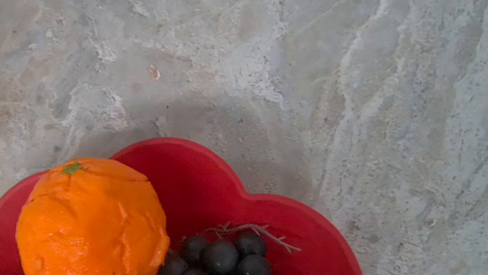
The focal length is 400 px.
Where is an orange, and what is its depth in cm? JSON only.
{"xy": [91, 238], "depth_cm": 16.7}
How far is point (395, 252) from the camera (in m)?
0.24
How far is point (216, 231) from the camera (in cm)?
23.0
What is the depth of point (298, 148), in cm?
25.9
